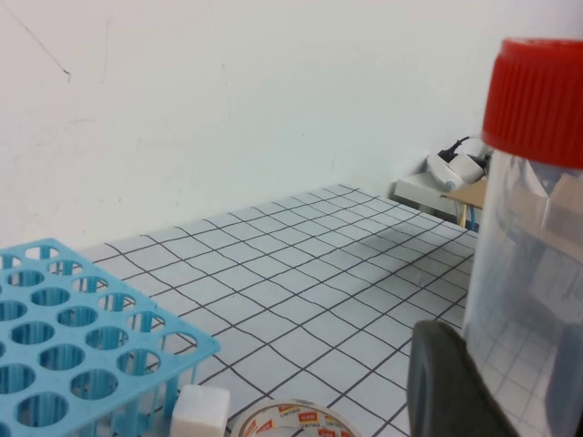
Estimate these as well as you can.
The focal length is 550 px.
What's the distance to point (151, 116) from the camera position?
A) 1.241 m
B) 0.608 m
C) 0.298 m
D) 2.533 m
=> B
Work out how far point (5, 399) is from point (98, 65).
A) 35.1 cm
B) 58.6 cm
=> A
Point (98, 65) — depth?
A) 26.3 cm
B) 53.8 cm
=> B
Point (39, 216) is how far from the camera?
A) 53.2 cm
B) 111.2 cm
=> A
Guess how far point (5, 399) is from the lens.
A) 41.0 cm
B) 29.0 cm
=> B
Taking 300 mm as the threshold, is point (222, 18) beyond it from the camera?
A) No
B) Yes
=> B
